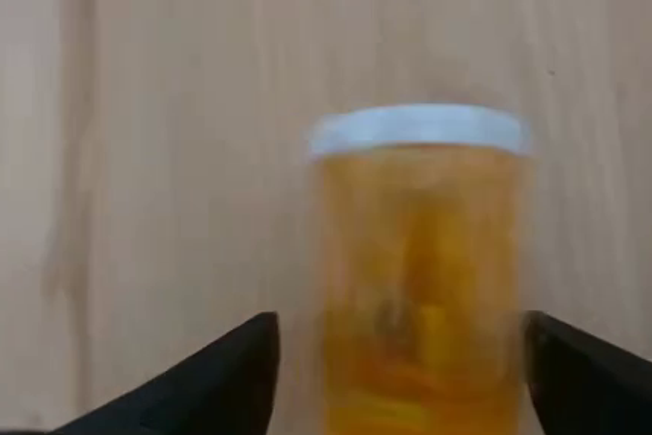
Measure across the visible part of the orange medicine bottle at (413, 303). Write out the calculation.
True size: about 4.6 cm
Endpoints: (322, 303), (519, 303)
Size in pixels = 519 - 322 = 197 px
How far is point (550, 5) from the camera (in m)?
0.127
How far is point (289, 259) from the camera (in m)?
0.126
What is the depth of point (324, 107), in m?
0.129
